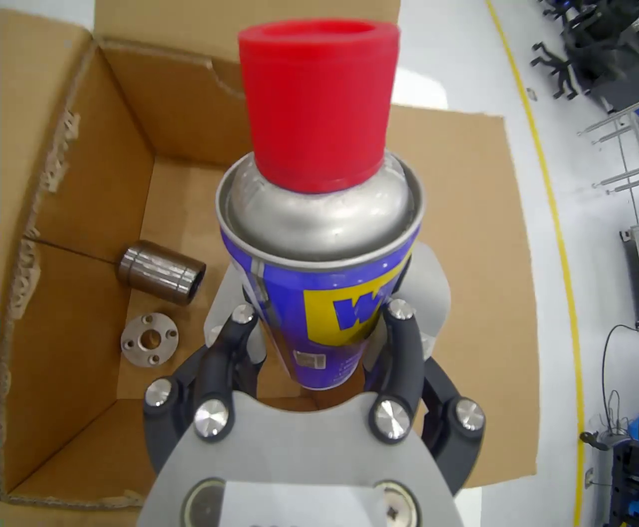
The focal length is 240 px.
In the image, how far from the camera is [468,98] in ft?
4.950

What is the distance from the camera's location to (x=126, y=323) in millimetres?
255

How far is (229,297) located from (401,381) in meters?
0.078

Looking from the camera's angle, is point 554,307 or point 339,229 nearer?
point 339,229

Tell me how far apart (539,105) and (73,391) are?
310.4 cm

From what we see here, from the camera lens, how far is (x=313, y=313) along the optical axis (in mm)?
76

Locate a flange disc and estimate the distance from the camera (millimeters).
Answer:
(149, 338), 258 millimeters

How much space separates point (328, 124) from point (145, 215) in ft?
0.979

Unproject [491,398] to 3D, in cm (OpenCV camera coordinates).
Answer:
(13.8, 10.5, 16.5)

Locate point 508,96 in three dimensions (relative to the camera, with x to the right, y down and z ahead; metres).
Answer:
(1.581, -1.246, 1.687)

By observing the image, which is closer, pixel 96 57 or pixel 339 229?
pixel 339 229

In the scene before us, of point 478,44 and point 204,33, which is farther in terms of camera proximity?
point 478,44

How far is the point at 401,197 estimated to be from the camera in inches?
2.73

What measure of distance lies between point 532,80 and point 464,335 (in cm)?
304.5

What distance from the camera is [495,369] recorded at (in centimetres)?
16.9

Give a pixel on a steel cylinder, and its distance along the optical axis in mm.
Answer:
[159,272], 232 mm

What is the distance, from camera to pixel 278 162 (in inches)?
2.56

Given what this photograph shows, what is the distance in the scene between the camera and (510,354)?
0.172 m

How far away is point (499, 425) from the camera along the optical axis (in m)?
0.163
